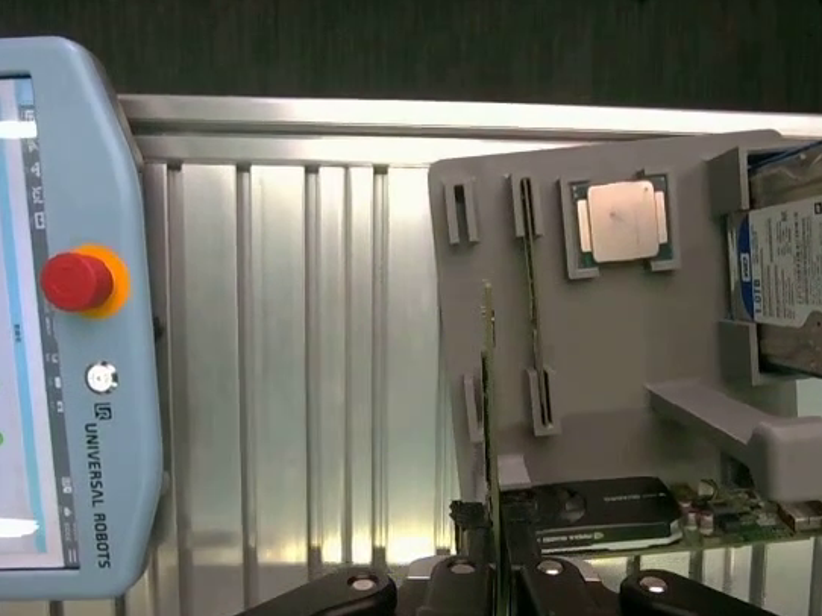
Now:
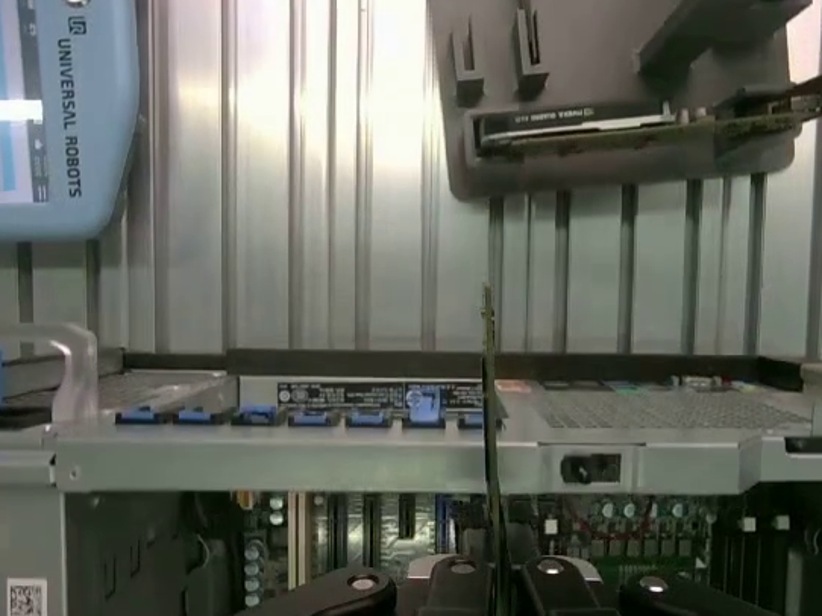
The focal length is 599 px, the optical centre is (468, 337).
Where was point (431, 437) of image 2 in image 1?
out of view
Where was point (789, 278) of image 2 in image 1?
[792, 584]
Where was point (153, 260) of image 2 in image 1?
[178, 580]
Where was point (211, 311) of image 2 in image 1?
out of view
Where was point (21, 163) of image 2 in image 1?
[53, 530]
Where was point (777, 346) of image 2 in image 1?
out of view
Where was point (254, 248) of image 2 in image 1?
[274, 568]
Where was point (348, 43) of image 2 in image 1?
[362, 376]
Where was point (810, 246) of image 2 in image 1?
[813, 554]
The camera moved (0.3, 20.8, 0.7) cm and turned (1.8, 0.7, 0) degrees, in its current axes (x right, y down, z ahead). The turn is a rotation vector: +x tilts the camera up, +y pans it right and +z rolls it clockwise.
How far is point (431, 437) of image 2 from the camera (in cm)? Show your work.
Same point in image 1: out of view, so can't triangulate
Depth by eye ~ 20.2 cm
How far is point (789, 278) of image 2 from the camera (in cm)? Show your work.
Same point in image 1: (792, 584)
Lens distortion: small
With the camera's turn undone = (792, 584) rotated by (-1.8, -0.7, 0) degrees = (787, 605)
Shift in y = 605 - 278 = 327 px
Pixels from centre = 605 - 337 = 268 px
Depth = (focal length * move down - pixels from centre * move ahead) / shift = (599 * 20.8 - 268 * 0.7) / 327 = (12459.2 - 187.6) / 327 = 12271.6 / 327 = 37.5 cm
